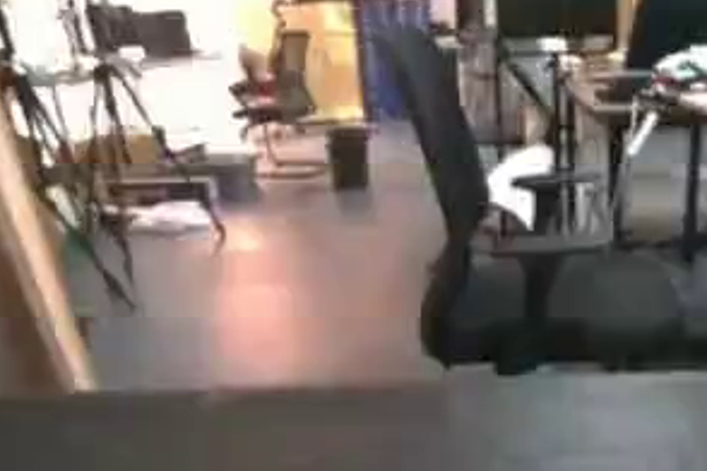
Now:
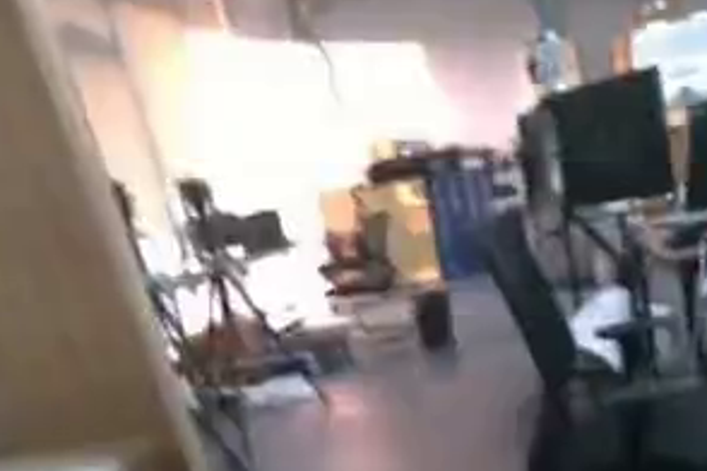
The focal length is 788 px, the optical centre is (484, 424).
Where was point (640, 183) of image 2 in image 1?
[578, 14]
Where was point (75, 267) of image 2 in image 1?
out of view
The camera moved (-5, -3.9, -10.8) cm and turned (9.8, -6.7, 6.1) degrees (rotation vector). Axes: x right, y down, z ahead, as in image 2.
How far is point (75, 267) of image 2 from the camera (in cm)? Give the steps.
Match in image 1: out of view, so can't triangulate
Depth ≈ 145.6 cm
